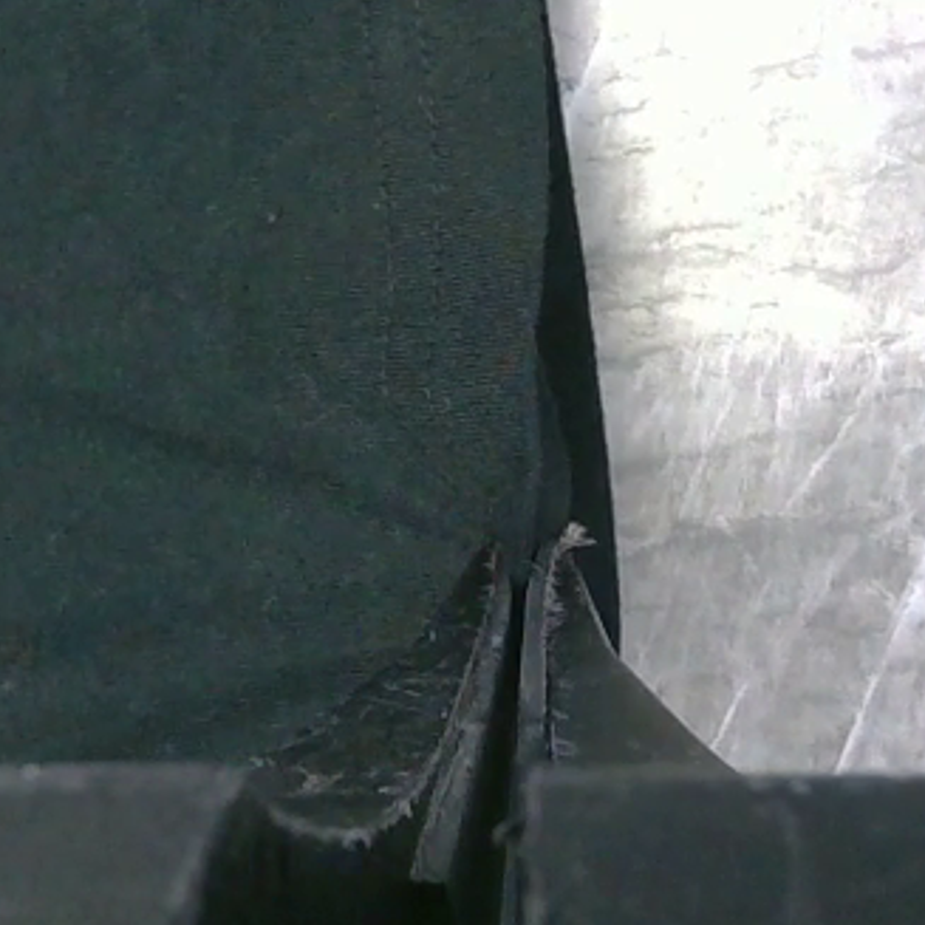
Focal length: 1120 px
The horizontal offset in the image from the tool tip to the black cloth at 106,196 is 0.055 metres left.
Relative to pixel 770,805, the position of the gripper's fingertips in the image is higher.
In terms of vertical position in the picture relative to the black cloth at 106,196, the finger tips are further down.
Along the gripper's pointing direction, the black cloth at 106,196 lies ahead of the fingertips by 0.036 metres.
